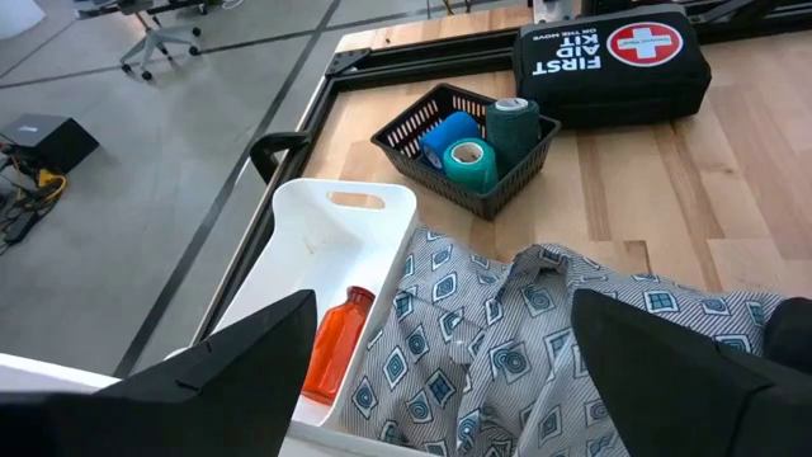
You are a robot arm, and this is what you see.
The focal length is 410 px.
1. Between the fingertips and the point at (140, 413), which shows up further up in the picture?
the fingertips
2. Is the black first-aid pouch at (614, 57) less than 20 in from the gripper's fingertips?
yes
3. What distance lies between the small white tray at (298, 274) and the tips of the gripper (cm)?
30.4 cm
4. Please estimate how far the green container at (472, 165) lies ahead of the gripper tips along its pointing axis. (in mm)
264 mm
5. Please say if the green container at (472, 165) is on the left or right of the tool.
right
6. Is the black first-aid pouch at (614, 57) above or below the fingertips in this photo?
above
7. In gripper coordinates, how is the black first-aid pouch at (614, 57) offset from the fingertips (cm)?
right by 18.8 cm, up by 7.9 cm, forward by 33.4 cm
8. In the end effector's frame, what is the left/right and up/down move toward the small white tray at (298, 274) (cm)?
left by 11.6 cm, down by 11.6 cm
